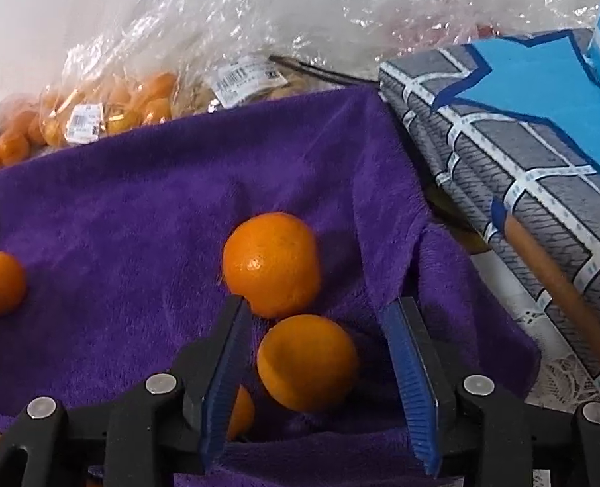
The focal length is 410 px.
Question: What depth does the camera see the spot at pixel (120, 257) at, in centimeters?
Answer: 22

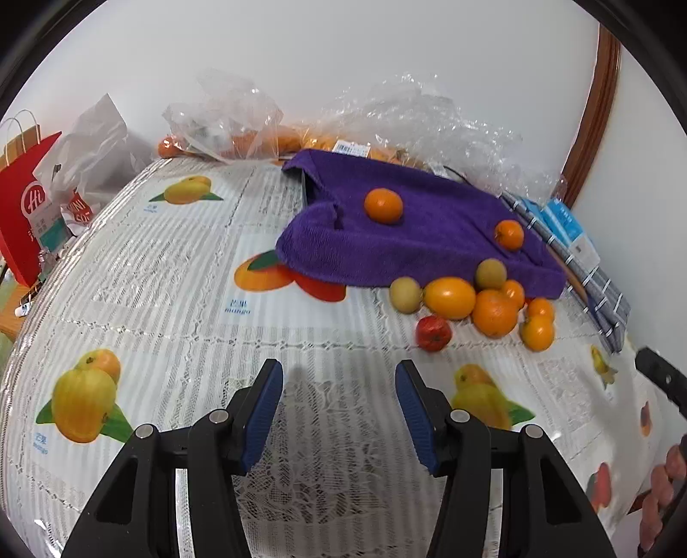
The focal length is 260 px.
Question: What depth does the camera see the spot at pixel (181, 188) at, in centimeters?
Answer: 25

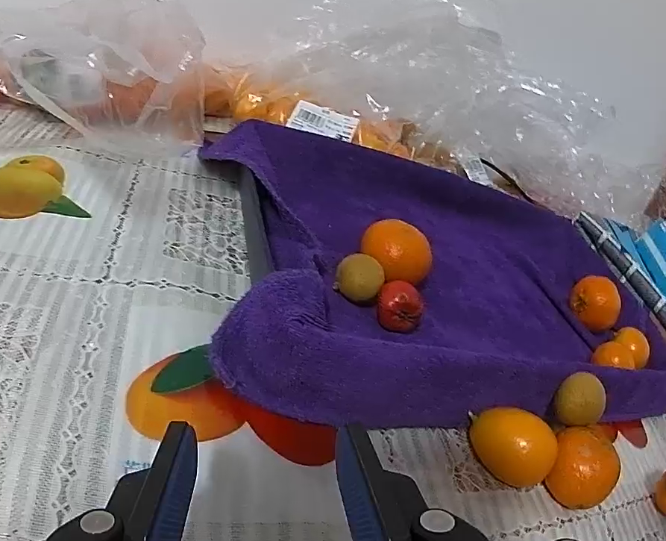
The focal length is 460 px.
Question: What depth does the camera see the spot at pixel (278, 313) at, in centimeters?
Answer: 16

